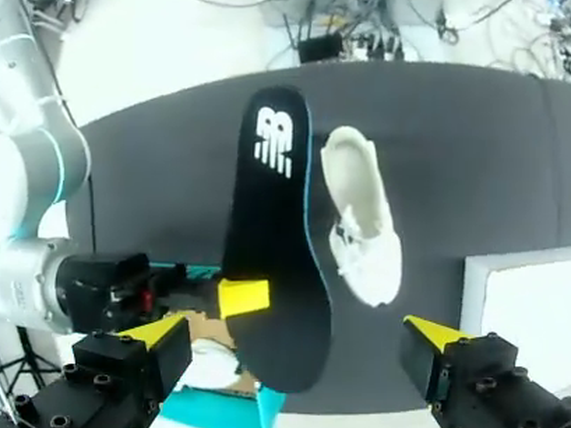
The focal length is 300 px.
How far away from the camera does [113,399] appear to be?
5.3 cm

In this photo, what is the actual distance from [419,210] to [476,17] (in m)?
1.408

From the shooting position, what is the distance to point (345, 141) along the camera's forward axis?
40.5 cm

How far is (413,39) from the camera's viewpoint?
1037 mm

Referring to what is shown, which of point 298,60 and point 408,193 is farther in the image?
point 298,60

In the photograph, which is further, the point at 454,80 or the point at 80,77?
the point at 80,77

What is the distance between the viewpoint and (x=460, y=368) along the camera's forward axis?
0.189 ft

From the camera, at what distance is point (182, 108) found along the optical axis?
0.578 metres

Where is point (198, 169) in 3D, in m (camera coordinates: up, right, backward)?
(0.087, -0.174, -0.569)

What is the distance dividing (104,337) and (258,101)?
21.3cm

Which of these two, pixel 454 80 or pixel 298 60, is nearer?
pixel 454 80

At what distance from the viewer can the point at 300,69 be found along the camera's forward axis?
519mm

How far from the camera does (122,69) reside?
1539 millimetres

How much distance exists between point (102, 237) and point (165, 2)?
171.1 cm

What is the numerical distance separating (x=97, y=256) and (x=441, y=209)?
20.09 inches

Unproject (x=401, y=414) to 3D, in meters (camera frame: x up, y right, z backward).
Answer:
(-1.098, 0.617, -1.246)

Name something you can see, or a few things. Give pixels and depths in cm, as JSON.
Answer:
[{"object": "insole", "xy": [277, 237], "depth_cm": 22.3}]

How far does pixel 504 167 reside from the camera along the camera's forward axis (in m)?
0.437
